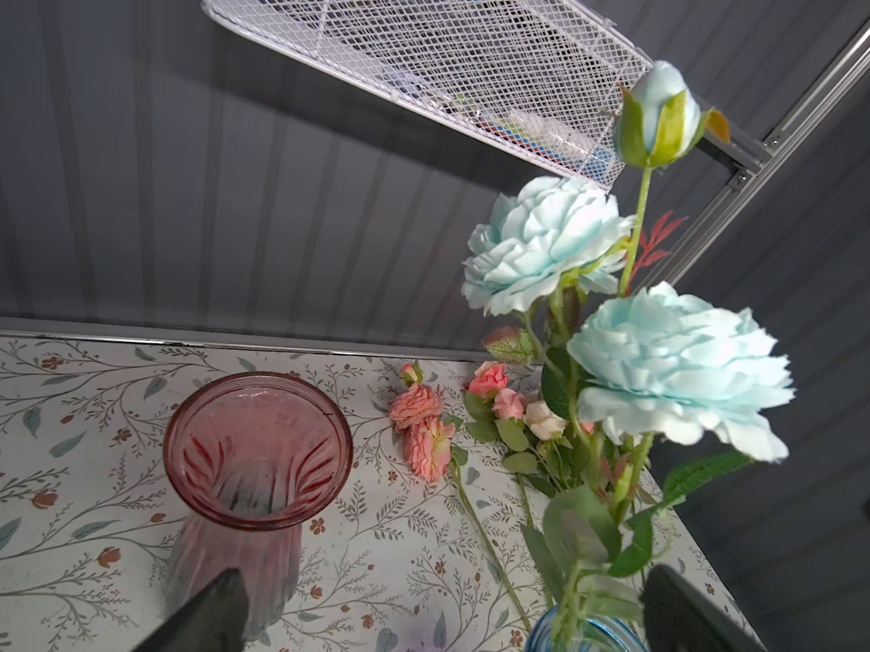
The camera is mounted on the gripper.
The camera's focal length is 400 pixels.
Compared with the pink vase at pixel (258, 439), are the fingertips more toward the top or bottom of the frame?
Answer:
Bottom.
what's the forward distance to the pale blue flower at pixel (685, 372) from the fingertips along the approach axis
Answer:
Approximately 4.7 centimetres.
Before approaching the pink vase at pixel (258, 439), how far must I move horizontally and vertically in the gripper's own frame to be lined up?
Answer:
Left by 12.0 centimetres, down by 7.6 centimetres.
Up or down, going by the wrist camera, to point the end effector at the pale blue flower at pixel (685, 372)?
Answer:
Up.
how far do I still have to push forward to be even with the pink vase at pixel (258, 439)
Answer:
Approximately 15.5 centimetres.
